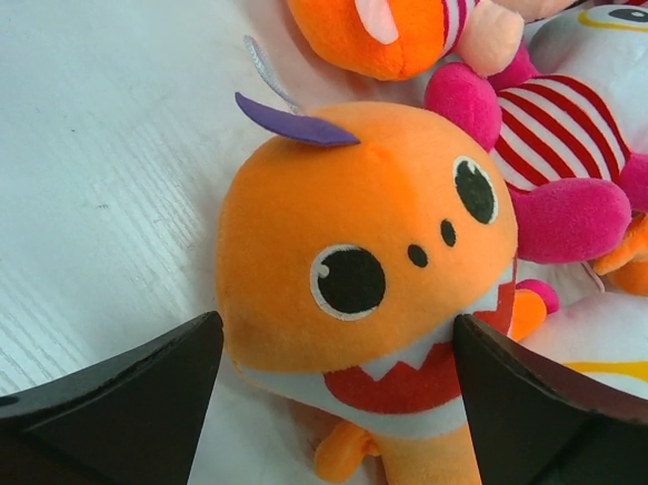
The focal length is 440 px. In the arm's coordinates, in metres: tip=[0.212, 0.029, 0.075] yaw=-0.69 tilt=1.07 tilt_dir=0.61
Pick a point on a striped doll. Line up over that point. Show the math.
Striped doll: pixel (586, 119)
Going straight down, the gripper lands at: (338, 321)
Error right in the picture ≈ 0.127 m
Error up in the picture ≈ 0.098 m
Picture right, in the arm's axes = (cos(yaw), sin(yaw)) = (cos(-0.69), sin(-0.69)) = (0.771, -0.637)
Picture up, in the arm's axes = (-sin(yaw), cos(yaw)) = (0.637, 0.771)
Move = error right × picture right + error up × picture up = 0.127 × (0.771, -0.637) + 0.098 × (0.637, 0.771) = (0.160, -0.005) m
New position = tip + move = (0.212, 0.029) + (0.160, -0.005) = (0.372, 0.024) m
Length of the move = √(0.160² + (-0.005)²) = 0.160 m
Lined up to begin with (within 0.02 m)? 0.160 ≥ 0.02, so no
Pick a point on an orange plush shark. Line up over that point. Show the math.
Orange plush shark: pixel (369, 224)
Going straight down, the gripper lands at: (338, 321)
Error right in the picture ≈ -0.002 m
Error up in the picture ≈ 0.029 m
Picture right, in the arm's axes = (cos(yaw), sin(yaw)) = (cos(-0.69), sin(-0.69)) = (0.771, -0.637)
Picture up, in the arm's axes = (-sin(yaw), cos(yaw)) = (0.637, 0.771)
Move = error right × picture right + error up × picture up = -0.002 × (0.771, -0.637) + 0.029 × (0.637, 0.771) = (0.017, 0.024) m
New position = tip + move = (0.212, 0.029) + (0.017, 0.024) = (0.229, 0.053) m
Length of the move = √(0.017² + 0.024²) = 0.029 m
Lined up to begin with (within 0.02 m)? 0.029 ≥ 0.02, so no
